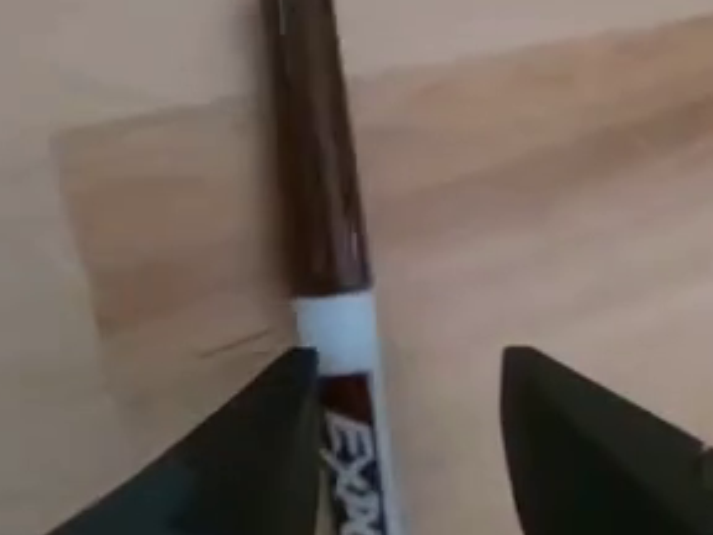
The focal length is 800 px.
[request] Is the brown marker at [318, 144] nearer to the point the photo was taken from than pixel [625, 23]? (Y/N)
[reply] Y.
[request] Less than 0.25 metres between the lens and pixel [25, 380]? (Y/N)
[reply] Y.
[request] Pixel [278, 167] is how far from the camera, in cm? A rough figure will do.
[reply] 12
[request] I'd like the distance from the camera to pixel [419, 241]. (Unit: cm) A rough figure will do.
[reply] 13
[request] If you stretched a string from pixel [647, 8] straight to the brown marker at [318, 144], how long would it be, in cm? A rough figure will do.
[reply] 7
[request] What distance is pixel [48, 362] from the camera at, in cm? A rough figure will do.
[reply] 11
